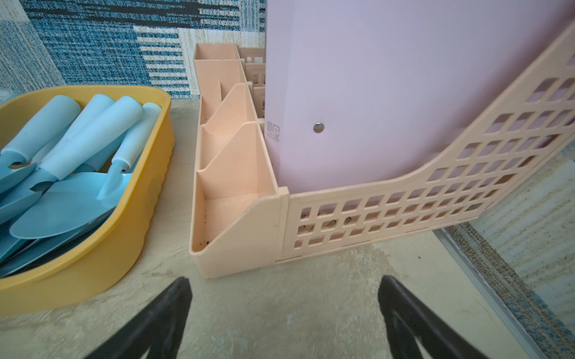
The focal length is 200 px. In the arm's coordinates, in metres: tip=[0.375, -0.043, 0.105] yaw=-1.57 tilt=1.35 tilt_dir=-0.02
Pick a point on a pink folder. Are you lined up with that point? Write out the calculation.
Pink folder: pixel (404, 93)
Where the gripper would land, going straight down: (273, 348)
Offset right in the image ~ 0.079 m
Offset up in the image ~ 0.106 m
Image right, in the arm's axes = (cos(yaw), sin(yaw)) = (cos(-1.57), sin(-1.57)) = (0.001, -1.000)
Image up, in the arm's axes = (-sin(yaw), cos(yaw)) = (1.000, 0.001)
Move = offset right * image right + offset up * image up = 0.079 * (0.001, -1.000) + 0.106 * (1.000, 0.001) = (0.106, -0.079) m
New position = tip + move = (0.375, -0.043) + (0.106, -0.079) = (0.481, -0.122) m
Distance to move = sqrt(0.106**2 + (-0.079)**2) = 0.132 m
Lined up (within 0.02 m)? 0.132 >= 0.02, so no
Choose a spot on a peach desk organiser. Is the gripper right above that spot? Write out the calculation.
Peach desk organiser: pixel (236, 243)
Where the gripper would land, going straight down: (273, 348)
Offset right in the image ~ -0.032 m
Offset up in the image ~ 0.045 m
Image right, in the arm's axes = (cos(yaw), sin(yaw)) = (cos(-1.57), sin(-1.57)) = (0.001, -1.000)
Image up, in the arm's axes = (-sin(yaw), cos(yaw)) = (1.000, 0.001)
Move = offset right * image right + offset up * image up = -0.032 * (0.001, -1.000) + 0.045 * (1.000, 0.001) = (0.045, 0.032) m
New position = tip + move = (0.375, -0.043) + (0.045, 0.032) = (0.420, -0.011) m
Distance to move = sqrt(0.045**2 + 0.032**2) = 0.055 m
Lined up (within 0.02 m)? 0.055 >= 0.02, so no
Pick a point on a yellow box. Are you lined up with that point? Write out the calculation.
Yellow box: pixel (124, 248)
Where the gripper would land, going straight down: (273, 348)
Offset right in the image ~ -0.121 m
Offset up in the image ~ 0.046 m
Image right, in the arm's axes = (cos(yaw), sin(yaw)) = (cos(-1.57), sin(-1.57)) = (0.001, -1.000)
Image up, in the arm's axes = (-sin(yaw), cos(yaw)) = (1.000, 0.001)
Move = offset right * image right + offset up * image up = -0.121 * (0.001, -1.000) + 0.046 * (1.000, 0.001) = (0.046, 0.121) m
New position = tip + move = (0.375, -0.043) + (0.046, 0.121) = (0.421, 0.078) m
Distance to move = sqrt(0.046**2 + 0.121**2) = 0.129 m
Lined up (within 0.02 m)? 0.129 >= 0.02, so no
